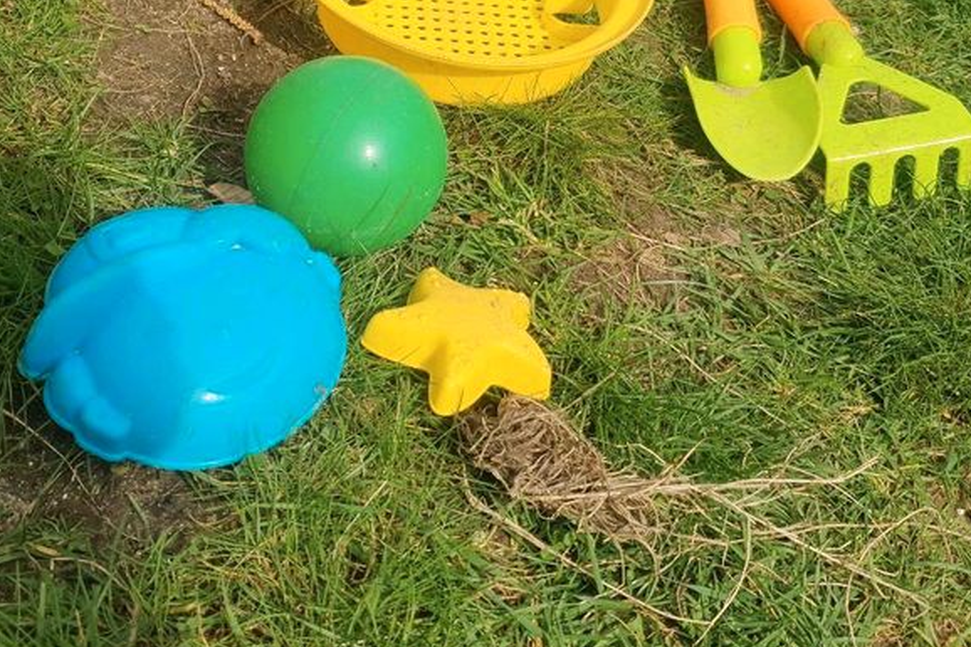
**Does the gap between the lens and the green plastic ball exceed 35 centimetres?**
yes

**How far off is the point at (798, 187) from whoever took this picture? Say it as you would aloud.**
eighty-eight centimetres

**From the camera's viewpoint, is the point at (938, 293) closer in than the yellow star-shaped sand mold at (462, 341)?**
no

